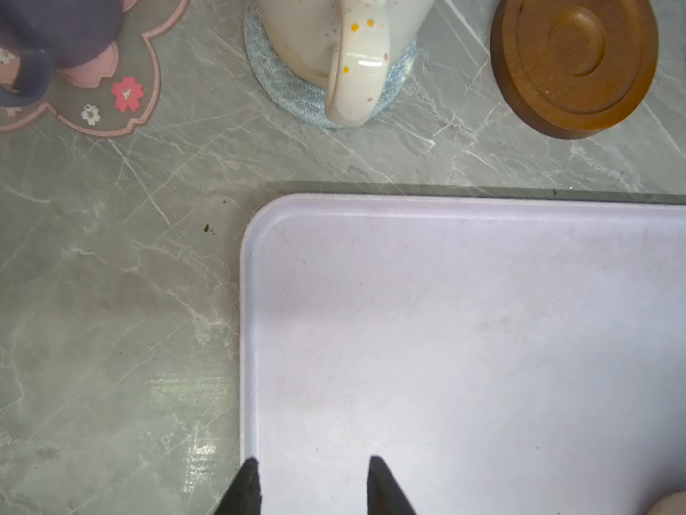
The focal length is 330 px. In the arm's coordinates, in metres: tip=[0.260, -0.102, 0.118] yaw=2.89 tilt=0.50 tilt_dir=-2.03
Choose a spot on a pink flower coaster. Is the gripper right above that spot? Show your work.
Pink flower coaster: pixel (102, 96)
Where the gripper would land: (291, 384)
Offset right in the picture ≈ -0.107 m
Offset up in the picture ≈ 0.156 m
Picture right, in the arm's axes = (cos(yaw), sin(yaw)) = (cos(2.89), sin(2.89)) = (-0.969, 0.249)
Picture up, in the arm's axes = (-sin(yaw), cos(yaw)) = (-0.249, -0.969)
Move = offset right × picture right + offset up × picture up = -0.107 × (-0.969, 0.249) + 0.156 × (-0.249, -0.969) = (0.065, -0.178) m
Target = tip + move = (0.260, -0.102) + (0.065, -0.178) = (0.325, -0.280) m
Length of the move = √(0.065² + (-0.178)²) = 0.189 m
Lined up (within 0.02 m)? 0.189 ≥ 0.02, so no
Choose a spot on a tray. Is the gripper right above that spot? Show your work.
Tray: pixel (552, 352)
Where the gripper would land: (291, 384)
Offset right in the picture ≈ 0.172 m
Offset up in the picture ≈ 0.014 m
Picture right, in the arm's axes = (cos(yaw), sin(yaw)) = (cos(2.89), sin(2.89)) = (-0.969, 0.249)
Picture up, in the arm's axes = (-sin(yaw), cos(yaw)) = (-0.249, -0.969)
Move = offset right × picture right + offset up × picture up = 0.172 × (-0.969, 0.249) + 0.014 × (-0.249, -0.969) = (-0.170, 0.029) m
Target = tip + move = (0.260, -0.102) + (-0.170, 0.029) = (0.090, -0.073) m
Length of the move = √((-0.170)² + 0.029²) = 0.172 m
Lined up (within 0.02 m)? 0.172 ≥ 0.02, so no
